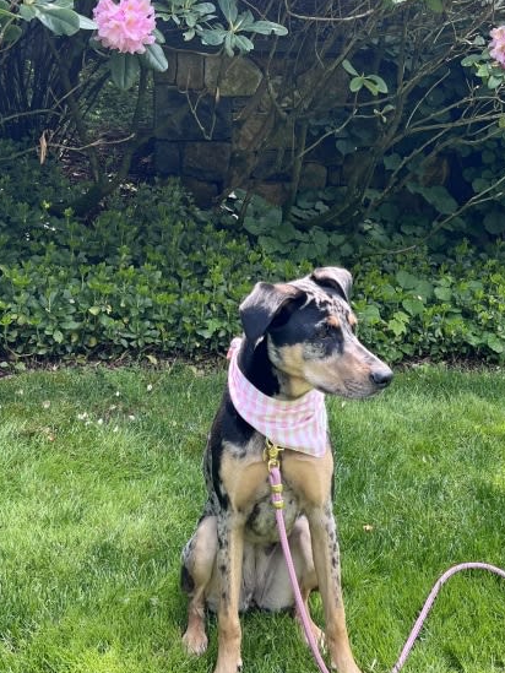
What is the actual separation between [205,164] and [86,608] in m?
4.09

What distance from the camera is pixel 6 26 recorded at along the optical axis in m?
3.66

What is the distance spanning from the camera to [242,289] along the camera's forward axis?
15.5 ft

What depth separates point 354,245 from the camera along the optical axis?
18.0ft

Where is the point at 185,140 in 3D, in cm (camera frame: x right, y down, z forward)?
(-53, -157, 590)

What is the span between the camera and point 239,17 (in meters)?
4.13

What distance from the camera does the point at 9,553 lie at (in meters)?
2.75

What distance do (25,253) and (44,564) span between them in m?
2.78

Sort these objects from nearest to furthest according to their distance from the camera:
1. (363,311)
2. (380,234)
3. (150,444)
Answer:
1. (150,444)
2. (363,311)
3. (380,234)

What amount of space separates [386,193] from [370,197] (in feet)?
0.74

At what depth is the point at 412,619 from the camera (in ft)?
7.96

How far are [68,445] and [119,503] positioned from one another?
22.6 inches

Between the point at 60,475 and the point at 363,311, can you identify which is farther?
the point at 363,311

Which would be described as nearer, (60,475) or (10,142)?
(60,475)

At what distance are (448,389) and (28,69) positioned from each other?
12.9 ft

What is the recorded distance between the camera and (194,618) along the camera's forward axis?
2.38m

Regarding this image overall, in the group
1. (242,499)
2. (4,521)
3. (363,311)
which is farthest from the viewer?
(363,311)

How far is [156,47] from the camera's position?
3.82 meters

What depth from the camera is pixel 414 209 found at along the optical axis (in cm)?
615

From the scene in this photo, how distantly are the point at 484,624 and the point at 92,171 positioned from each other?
4714mm

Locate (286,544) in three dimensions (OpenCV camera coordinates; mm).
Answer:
(96, 561, 2108)

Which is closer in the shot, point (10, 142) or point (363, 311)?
point (363, 311)

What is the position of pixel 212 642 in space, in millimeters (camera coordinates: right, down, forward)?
(-114, 918, 2388)
